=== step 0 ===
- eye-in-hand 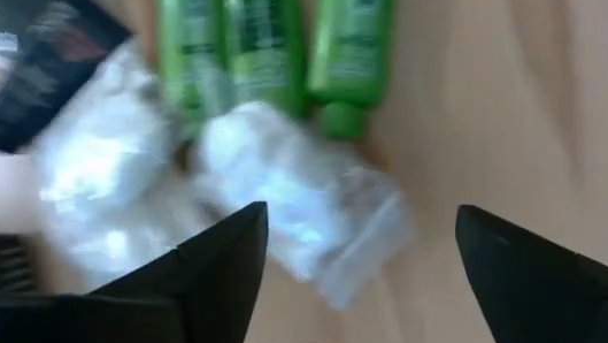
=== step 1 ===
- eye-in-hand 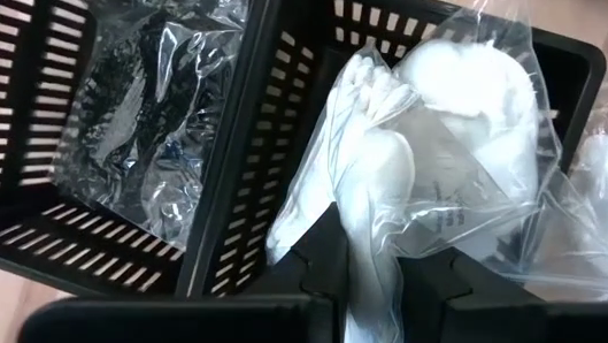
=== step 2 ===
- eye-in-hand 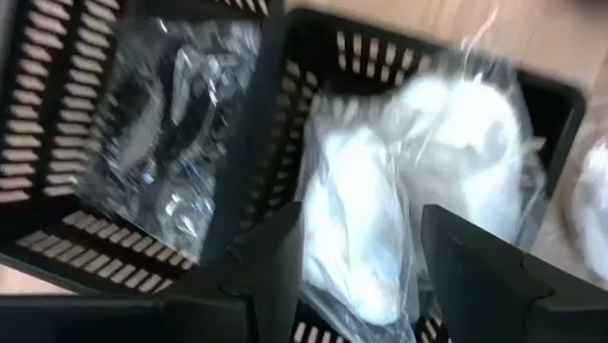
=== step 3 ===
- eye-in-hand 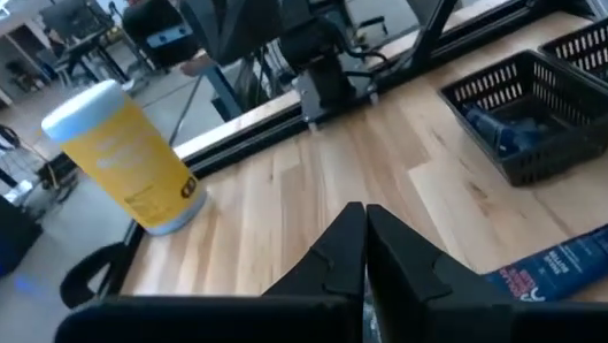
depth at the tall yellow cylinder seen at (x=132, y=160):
51.2 centimetres
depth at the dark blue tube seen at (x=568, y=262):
24.6 centimetres
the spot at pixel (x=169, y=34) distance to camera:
32.9 centimetres
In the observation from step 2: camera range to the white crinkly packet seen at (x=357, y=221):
12.4 centimetres
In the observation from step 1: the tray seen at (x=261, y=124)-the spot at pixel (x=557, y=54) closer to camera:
the spot at pixel (x=557, y=54)
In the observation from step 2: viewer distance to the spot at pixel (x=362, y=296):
12.1 centimetres
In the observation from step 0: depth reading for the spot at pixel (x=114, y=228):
19.2 centimetres
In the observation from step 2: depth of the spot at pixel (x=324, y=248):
12.9 centimetres
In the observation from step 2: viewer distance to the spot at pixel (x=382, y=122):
13.4 centimetres
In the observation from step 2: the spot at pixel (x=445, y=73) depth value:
12.6 centimetres
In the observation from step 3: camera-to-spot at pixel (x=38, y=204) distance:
373.2 centimetres
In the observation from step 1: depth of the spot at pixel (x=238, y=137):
13.2 centimetres
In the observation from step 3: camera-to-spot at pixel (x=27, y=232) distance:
323.6 centimetres
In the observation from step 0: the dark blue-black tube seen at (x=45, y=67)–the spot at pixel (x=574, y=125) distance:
28.5 centimetres
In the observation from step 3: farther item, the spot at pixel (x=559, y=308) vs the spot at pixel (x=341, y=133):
the spot at pixel (x=341, y=133)
